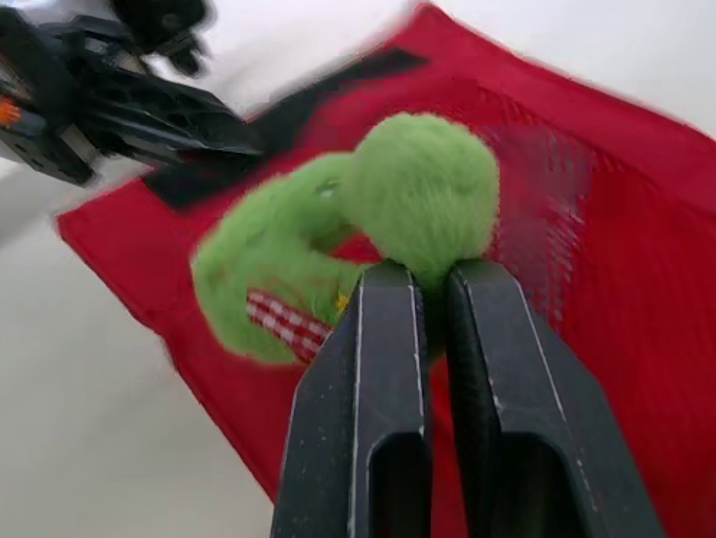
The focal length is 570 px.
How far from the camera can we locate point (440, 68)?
238mm

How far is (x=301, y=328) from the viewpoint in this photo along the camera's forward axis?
114mm

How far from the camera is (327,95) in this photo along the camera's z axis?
24.0 cm

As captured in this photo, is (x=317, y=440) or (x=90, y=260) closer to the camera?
(x=317, y=440)

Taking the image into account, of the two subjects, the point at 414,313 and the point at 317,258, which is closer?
the point at 414,313

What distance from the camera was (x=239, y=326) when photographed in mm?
116

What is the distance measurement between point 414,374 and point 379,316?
0.012 m

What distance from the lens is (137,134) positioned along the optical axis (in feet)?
0.675

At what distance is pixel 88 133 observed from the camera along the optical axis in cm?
22.1

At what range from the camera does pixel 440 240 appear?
8.6cm

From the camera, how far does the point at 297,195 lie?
117 millimetres

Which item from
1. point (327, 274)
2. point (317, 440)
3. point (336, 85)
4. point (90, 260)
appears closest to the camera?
point (317, 440)

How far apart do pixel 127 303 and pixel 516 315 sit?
0.457ft

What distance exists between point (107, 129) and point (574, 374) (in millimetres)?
201

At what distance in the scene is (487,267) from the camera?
85mm

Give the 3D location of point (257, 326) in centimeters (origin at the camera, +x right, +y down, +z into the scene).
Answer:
(-2.1, 1.2, 11.6)

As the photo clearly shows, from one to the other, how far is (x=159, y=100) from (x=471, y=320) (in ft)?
0.577

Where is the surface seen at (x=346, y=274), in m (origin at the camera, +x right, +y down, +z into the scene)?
(-0.002, 0.001, 0.110)

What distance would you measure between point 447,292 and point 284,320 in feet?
0.136

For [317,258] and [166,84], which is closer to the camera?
[317,258]

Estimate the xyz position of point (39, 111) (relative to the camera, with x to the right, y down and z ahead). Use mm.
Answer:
(-119, -58, 205)

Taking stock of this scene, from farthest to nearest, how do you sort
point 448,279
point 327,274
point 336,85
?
point 336,85 > point 327,274 > point 448,279

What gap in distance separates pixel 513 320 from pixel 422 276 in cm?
2.0
